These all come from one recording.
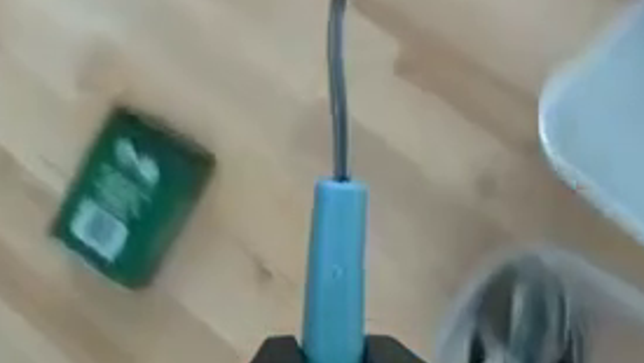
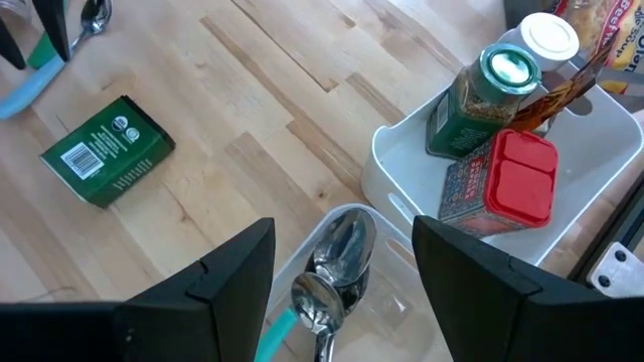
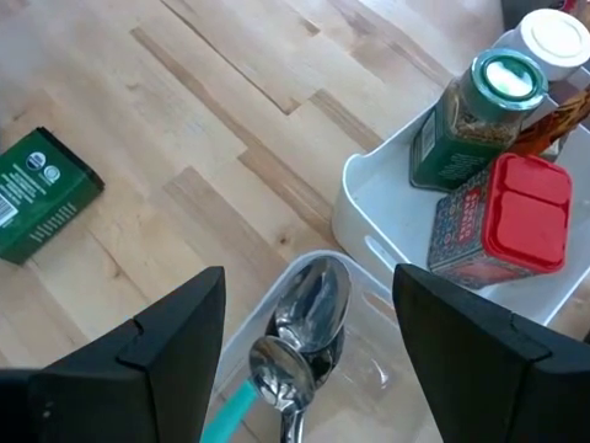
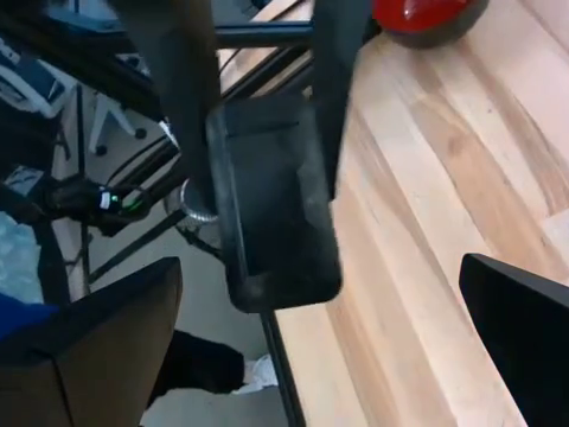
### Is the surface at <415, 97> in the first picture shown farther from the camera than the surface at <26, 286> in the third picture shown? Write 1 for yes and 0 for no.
1

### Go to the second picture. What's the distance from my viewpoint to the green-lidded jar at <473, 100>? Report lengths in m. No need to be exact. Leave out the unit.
0.24

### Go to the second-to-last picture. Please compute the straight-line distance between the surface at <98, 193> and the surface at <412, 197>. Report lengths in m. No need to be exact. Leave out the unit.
0.24

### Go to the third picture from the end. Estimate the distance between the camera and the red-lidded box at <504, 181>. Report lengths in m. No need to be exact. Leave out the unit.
0.22

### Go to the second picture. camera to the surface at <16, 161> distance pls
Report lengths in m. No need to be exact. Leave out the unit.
0.28

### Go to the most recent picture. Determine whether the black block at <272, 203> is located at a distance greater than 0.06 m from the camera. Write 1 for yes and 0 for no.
1

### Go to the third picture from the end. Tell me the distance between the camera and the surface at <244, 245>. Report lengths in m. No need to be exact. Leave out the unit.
0.08

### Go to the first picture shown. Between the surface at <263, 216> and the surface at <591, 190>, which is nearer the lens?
surface at <591, 190>

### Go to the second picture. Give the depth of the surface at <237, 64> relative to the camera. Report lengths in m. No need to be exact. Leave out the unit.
0.33

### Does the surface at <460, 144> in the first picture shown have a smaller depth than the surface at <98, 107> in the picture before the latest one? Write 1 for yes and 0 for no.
0

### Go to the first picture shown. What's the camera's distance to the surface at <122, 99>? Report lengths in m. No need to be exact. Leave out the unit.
0.43

